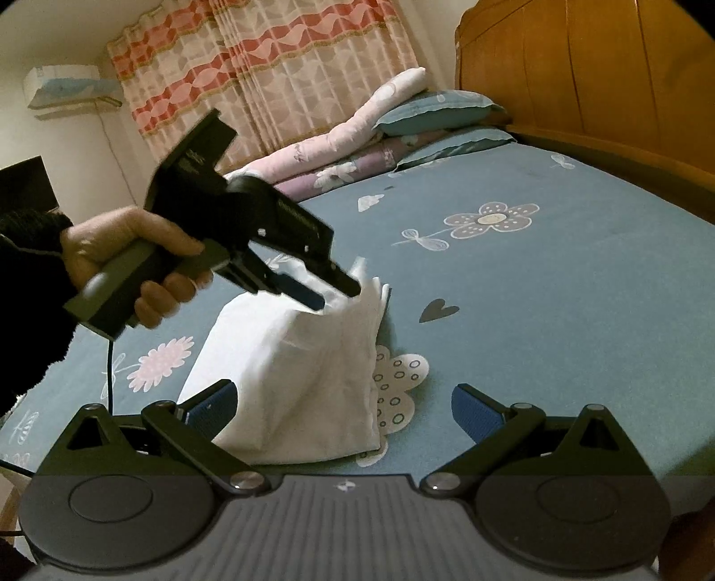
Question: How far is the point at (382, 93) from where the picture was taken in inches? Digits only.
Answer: 37.1

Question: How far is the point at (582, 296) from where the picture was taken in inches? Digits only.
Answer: 10.3

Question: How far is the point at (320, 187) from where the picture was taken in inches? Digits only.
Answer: 44.0

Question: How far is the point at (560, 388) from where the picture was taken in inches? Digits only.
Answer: 7.8

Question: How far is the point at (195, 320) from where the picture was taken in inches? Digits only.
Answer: 22.1

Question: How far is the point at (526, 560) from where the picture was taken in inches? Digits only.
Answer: 1.3

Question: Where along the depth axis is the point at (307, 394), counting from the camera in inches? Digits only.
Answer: 11.2

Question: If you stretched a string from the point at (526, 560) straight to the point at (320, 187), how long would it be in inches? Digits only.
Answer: 46.6

